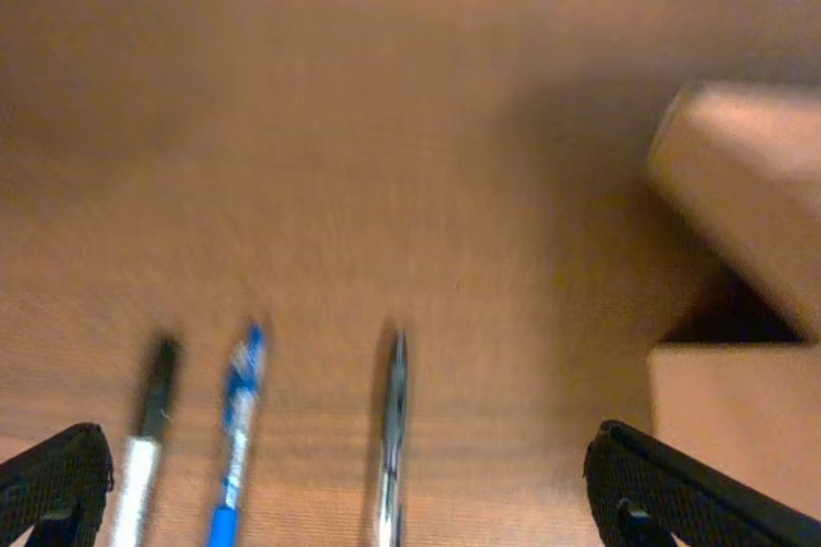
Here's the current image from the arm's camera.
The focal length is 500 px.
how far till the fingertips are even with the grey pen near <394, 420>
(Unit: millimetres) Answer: around 117 mm
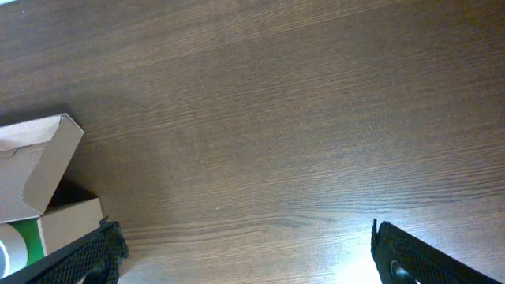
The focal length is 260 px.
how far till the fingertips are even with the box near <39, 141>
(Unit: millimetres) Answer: around 273 mm
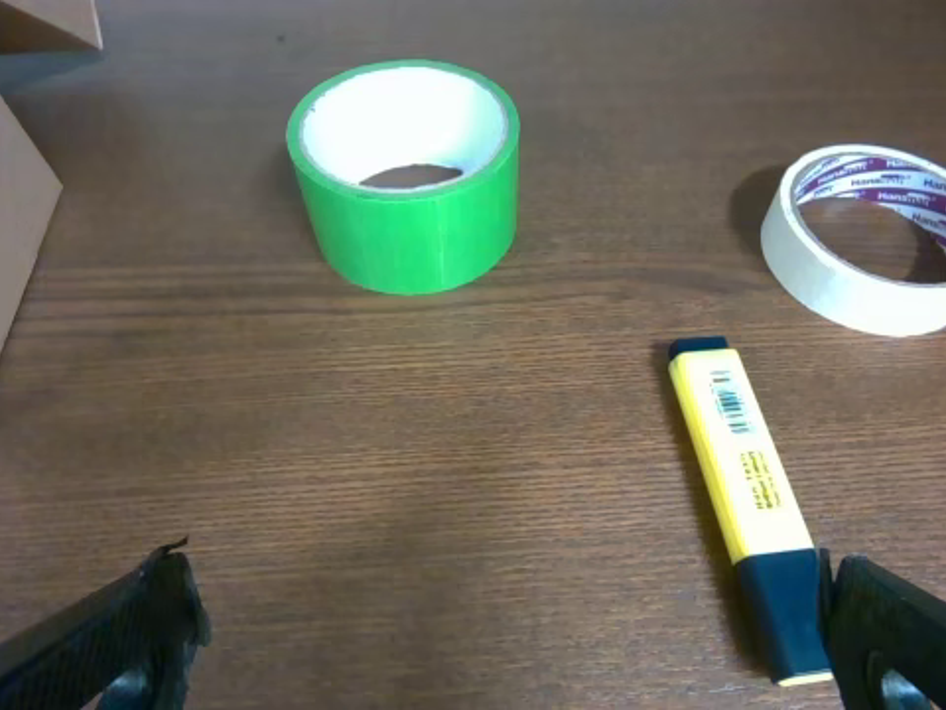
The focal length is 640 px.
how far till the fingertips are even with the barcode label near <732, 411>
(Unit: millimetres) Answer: around 117 mm
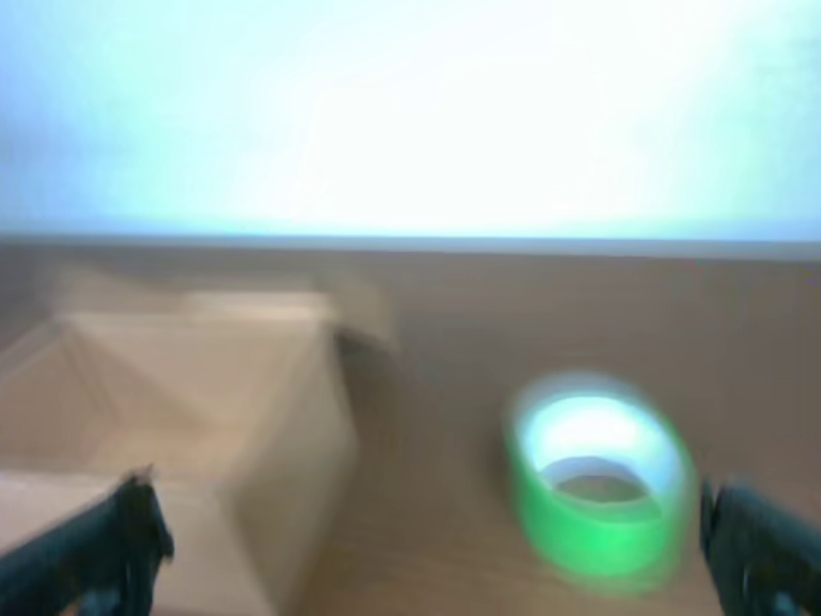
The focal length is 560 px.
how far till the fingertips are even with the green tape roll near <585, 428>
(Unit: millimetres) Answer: around 208 mm
